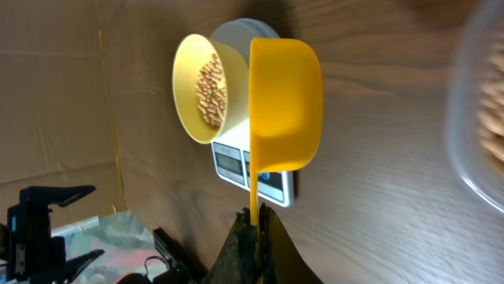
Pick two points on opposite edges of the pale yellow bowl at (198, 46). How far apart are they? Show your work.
Actual size ≈ 10.8 cm
Edges: (210, 39), (210, 142)
Size in the image = 142 - 39 = 103 px
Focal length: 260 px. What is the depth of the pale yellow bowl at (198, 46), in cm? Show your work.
Distance = focal length * actual size / size in the image = 260 * 10.8 / 103 = 27.3 cm
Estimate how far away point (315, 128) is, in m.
0.10
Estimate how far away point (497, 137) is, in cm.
12.3
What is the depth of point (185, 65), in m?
0.32
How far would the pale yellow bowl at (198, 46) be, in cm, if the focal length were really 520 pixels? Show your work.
Distance = focal length * actual size / size in the image = 520 * 10.8 / 103 = 54.5 cm
